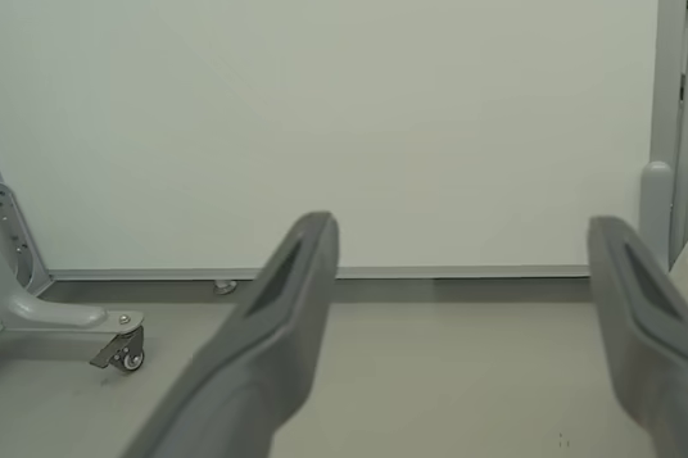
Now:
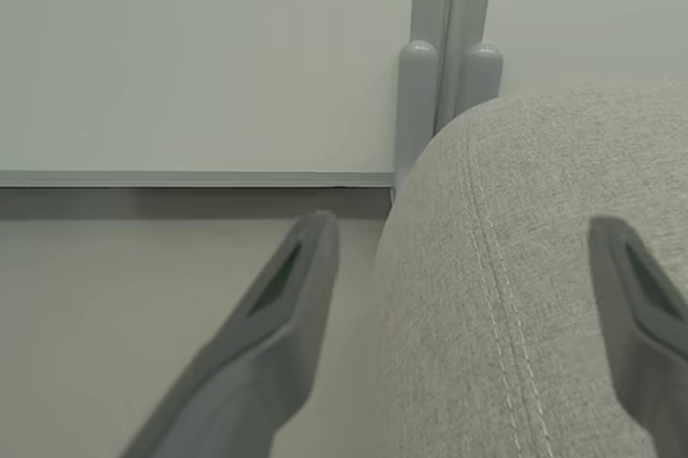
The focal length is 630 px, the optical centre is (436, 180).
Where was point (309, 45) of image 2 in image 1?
[572, 169]
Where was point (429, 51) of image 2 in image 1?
[665, 170]
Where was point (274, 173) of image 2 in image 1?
[542, 266]
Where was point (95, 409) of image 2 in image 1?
[437, 435]
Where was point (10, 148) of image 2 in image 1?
[362, 250]
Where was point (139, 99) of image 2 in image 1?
[449, 214]
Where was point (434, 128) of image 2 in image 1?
[671, 228]
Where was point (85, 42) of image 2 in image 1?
[418, 177]
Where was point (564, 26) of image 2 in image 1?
out of view
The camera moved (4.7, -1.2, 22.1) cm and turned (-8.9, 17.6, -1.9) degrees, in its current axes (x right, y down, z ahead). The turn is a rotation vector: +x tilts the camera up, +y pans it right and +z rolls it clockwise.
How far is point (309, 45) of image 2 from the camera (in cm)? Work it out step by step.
Match in image 1: (572, 169)
Lens distortion: small
Corrected for the turn = (572, 169) rotated by (8.9, -17.6, 1.9) degrees = (378, 72)
Parallax in x = 378 - 309 = 69 px
Pixels from centre = 378 - 436 = -58 px
Depth = (focal length × move right - pixels from centre × move ahead) / parallax = (630 × 4.7 - (-58) × 22.1) / 69 = (2961 - (-1281.8)) / 69 = 4242.8 / 69 = 61.5 cm
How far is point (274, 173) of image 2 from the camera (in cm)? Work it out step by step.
Match in image 1: (542, 266)
Lens distortion: small
Corrected for the turn = (542, 266) rotated by (8.9, -17.6, 1.9) degrees = (345, 167)
Parallax in x = 345 - 274 = 71 px
Pixels from centre = 345 - 436 = -91 px
Depth = (focal length × move right - pixels from centre × move ahead) / parallax = (630 × 4.7 - (-91) × 22.1) / 71 = (2961 - (-2011.1)) / 71 = 4972.1 / 71 = 70.0 cm
